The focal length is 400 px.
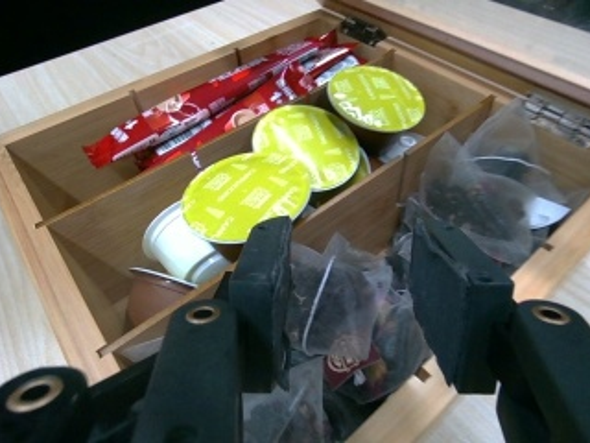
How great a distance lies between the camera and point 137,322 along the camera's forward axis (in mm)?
167

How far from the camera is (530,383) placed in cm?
5.7

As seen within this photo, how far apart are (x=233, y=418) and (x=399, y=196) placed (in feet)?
0.536

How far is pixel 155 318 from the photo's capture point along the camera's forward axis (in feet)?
0.394

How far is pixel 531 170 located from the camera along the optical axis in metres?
0.177

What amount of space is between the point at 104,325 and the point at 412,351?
0.356 ft

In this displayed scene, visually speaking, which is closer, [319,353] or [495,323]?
[495,323]

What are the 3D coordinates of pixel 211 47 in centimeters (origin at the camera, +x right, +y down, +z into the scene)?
(-8.6, -18.0, 41.8)

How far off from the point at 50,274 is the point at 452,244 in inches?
5.51

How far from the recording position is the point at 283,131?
0.648 ft

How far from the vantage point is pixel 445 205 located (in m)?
0.169

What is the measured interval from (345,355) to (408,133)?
0.499 feet

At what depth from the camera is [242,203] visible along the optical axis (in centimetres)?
15.7

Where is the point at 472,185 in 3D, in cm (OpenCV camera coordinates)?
(7.6, -1.5, 16.6)

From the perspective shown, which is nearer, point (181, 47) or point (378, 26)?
point (378, 26)

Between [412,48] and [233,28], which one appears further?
[233,28]

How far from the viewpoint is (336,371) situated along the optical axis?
5.41 inches
